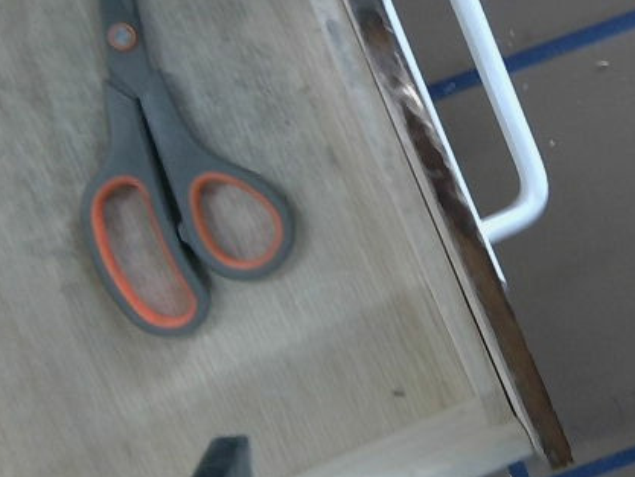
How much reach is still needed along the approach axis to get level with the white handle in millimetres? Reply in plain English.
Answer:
I'd say 105mm.
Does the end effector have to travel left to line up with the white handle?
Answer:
No.
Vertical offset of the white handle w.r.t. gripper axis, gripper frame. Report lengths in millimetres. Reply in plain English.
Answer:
Shift 42mm up to line up.
